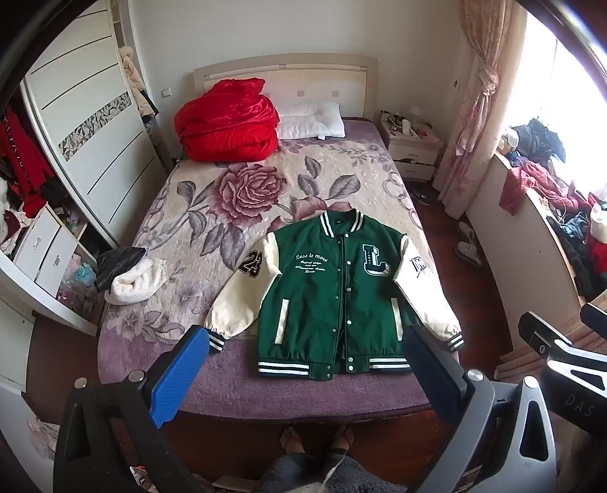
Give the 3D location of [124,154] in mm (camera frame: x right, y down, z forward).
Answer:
(-1184, -669, 1108)

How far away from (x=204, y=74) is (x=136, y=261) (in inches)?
52.95

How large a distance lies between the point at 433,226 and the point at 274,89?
4.692 feet

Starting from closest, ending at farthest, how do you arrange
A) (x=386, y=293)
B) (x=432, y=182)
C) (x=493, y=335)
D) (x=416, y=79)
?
(x=386, y=293) → (x=493, y=335) → (x=416, y=79) → (x=432, y=182)

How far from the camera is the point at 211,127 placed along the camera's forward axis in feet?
3.300

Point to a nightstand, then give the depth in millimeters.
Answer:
[410, 152], 1421 millimeters

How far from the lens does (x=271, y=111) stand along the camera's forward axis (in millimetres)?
1148

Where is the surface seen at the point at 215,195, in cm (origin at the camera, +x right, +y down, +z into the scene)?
(-41.2, -28.1, 103.0)

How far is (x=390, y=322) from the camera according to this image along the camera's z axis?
2.108 feet

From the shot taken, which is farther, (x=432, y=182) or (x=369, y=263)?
(x=432, y=182)

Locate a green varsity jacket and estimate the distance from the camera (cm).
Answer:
(330, 288), 72.7 cm

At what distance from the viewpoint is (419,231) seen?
2.846 feet

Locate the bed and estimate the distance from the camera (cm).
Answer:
(235, 383), 57.3 cm

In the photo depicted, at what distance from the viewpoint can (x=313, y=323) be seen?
65.6 cm

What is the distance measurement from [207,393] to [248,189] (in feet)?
2.846

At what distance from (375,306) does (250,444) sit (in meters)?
0.798

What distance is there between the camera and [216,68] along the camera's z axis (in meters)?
1.128

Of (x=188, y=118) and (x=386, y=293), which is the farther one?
(x=188, y=118)

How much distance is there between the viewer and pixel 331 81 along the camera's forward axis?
1244 millimetres

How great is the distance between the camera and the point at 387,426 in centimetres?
75.6

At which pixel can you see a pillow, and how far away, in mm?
[311,121], 1302 mm

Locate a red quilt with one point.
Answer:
(228,121)
